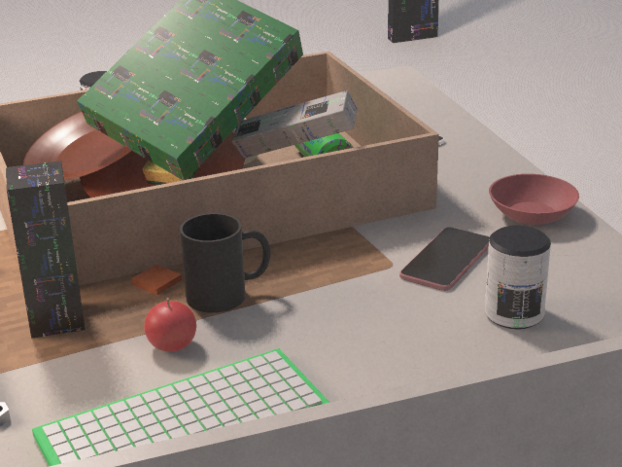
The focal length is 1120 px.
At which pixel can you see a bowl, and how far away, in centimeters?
(534, 197), 167.6 centimeters

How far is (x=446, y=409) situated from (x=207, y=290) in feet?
1.462

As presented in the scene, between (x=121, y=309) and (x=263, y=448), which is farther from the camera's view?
(x=121, y=309)

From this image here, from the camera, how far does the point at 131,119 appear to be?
5.210ft

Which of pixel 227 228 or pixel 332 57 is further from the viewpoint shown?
pixel 332 57

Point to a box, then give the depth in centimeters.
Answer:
[295,125], 160.6 centimeters

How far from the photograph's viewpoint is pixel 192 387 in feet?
4.152

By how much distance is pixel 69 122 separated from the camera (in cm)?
177.2

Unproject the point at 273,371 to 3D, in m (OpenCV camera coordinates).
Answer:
(-0.043, 0.158, 1.285)

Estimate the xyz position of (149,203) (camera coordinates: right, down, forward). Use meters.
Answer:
(-0.214, -0.039, 1.482)

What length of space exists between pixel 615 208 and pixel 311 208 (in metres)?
1.712

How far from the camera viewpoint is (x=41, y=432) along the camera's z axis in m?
1.200

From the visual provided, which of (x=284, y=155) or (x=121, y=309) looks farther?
(x=284, y=155)

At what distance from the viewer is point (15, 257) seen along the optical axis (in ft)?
5.142

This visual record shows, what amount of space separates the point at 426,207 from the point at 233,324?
1.320 ft

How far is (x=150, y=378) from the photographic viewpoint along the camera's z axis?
1.306 m

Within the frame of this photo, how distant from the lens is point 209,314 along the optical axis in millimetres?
1425

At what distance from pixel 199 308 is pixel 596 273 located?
1.734 ft

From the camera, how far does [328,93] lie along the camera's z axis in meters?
1.958
